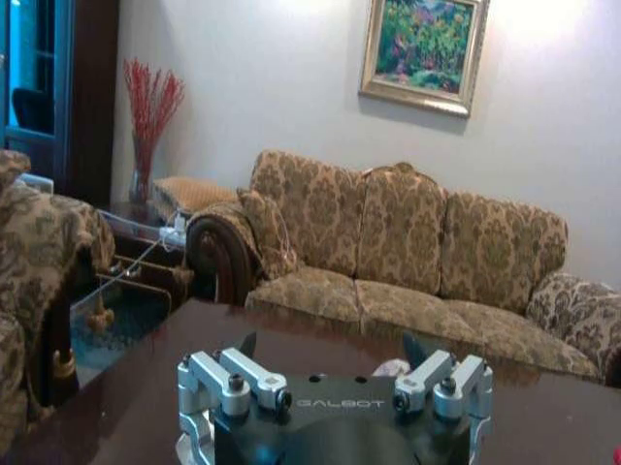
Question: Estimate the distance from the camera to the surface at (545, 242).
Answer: Estimated at 1.90 m.

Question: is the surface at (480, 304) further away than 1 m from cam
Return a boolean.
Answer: True

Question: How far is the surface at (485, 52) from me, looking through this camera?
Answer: The surface at (485, 52) sits about 2.13 m away.

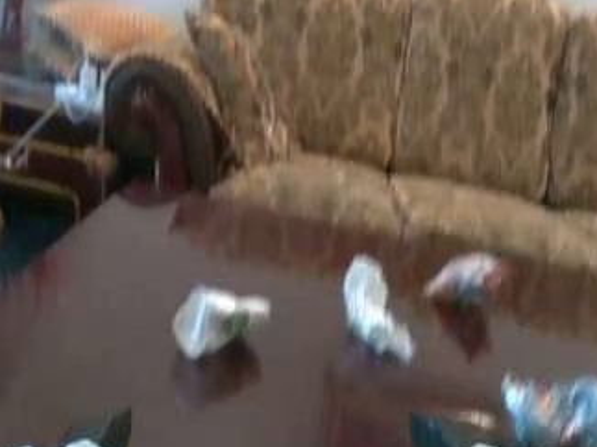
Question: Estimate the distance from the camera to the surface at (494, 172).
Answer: Estimated at 2.09 m.

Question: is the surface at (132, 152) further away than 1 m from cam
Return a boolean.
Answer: True

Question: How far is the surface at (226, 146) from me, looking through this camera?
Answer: The surface at (226, 146) sits about 1.67 m away.

